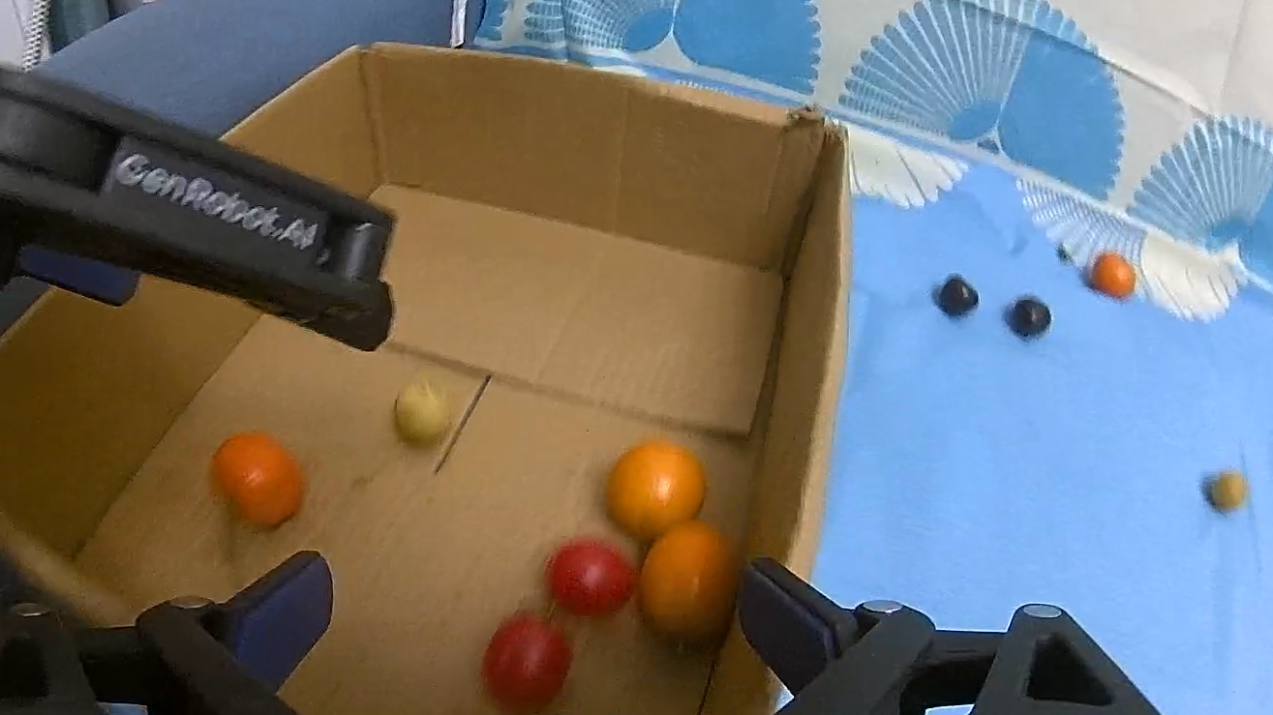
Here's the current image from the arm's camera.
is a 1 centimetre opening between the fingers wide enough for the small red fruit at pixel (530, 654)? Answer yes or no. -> No
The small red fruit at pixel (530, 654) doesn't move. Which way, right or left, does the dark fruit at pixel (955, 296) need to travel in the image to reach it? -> left
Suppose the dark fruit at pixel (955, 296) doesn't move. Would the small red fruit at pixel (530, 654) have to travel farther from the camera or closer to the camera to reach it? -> farther
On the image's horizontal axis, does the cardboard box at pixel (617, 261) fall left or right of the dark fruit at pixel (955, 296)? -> left
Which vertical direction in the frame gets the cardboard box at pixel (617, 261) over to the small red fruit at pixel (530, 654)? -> down
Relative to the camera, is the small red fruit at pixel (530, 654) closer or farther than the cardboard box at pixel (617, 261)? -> closer
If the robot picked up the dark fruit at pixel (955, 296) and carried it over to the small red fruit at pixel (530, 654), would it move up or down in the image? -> down
